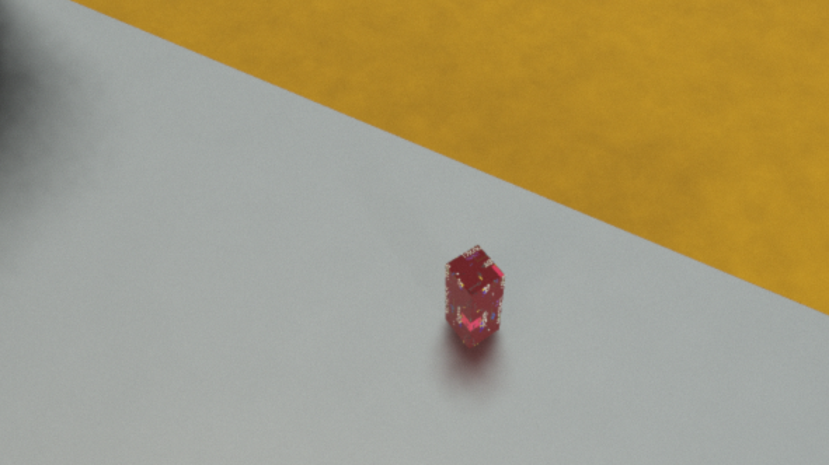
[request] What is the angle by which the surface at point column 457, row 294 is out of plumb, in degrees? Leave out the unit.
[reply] 0
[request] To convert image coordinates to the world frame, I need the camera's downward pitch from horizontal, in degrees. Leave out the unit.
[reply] 56
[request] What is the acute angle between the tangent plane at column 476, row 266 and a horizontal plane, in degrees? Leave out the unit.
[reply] 0
